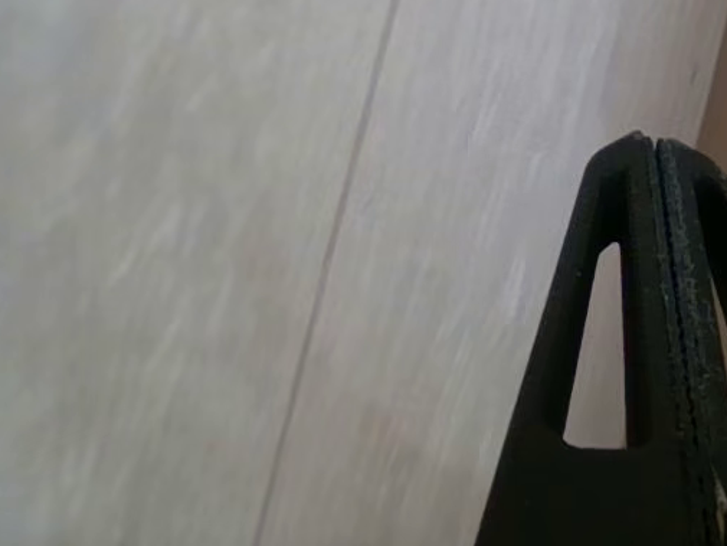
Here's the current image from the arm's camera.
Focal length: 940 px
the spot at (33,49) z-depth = 41 centimeters
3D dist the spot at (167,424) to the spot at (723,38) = 30 centimeters
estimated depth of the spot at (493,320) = 44 centimeters
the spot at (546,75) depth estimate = 41 centimeters
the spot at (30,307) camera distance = 44 centimeters
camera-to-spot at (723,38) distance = 40 centimeters
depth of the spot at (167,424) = 45 centimeters
